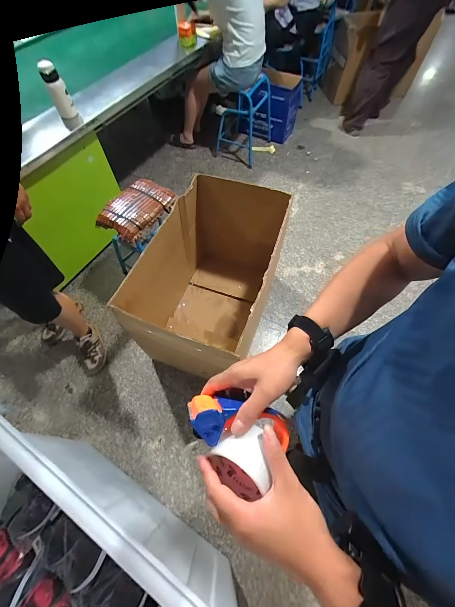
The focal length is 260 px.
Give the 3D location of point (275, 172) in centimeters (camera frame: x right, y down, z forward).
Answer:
(39.5, -107.3, 210.2)

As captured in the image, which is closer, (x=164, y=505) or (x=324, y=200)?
(x=164, y=505)

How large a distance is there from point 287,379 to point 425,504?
0.533 ft

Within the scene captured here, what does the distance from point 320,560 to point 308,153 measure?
9.111 feet

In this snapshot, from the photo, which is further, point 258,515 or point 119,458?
point 119,458

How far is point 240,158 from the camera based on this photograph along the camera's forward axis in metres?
2.060

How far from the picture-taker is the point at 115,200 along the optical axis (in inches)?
47.41

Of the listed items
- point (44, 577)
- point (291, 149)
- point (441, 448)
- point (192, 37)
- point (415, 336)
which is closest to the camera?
point (441, 448)

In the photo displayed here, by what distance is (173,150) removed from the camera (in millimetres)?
2090

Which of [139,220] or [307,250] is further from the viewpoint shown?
[307,250]

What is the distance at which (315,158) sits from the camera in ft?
7.732

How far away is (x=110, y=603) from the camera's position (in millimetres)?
775

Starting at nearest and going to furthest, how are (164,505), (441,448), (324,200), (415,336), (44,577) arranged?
(441,448)
(415,336)
(44,577)
(164,505)
(324,200)

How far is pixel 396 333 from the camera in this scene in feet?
0.956

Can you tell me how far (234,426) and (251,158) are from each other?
2.241 metres

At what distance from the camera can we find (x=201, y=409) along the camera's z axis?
330 mm

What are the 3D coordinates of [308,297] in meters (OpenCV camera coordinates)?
(0.498, -0.039, 1.585)

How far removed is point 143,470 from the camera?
1162mm

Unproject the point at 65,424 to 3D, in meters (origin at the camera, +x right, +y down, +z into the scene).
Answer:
(-0.793, 0.594, 1.264)

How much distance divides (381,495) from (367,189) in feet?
8.188

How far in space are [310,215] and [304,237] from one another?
0.211 meters

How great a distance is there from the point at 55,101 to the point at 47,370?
1.284m

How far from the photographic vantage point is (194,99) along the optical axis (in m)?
1.642
